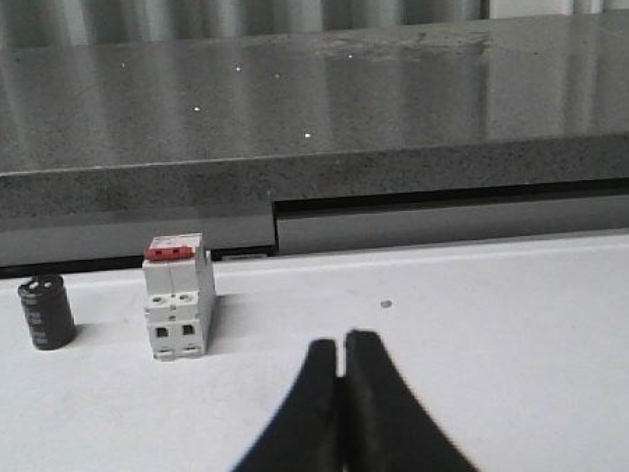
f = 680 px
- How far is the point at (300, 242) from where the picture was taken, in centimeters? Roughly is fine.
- 60 cm.
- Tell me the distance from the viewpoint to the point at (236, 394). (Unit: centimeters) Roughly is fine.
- 44 cm.
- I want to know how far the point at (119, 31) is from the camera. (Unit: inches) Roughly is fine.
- 41 in.
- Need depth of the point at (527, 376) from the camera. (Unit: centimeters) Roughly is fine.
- 44 cm.
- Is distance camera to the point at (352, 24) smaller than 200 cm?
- Yes.
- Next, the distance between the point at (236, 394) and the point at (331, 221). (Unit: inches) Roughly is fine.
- 8 in.
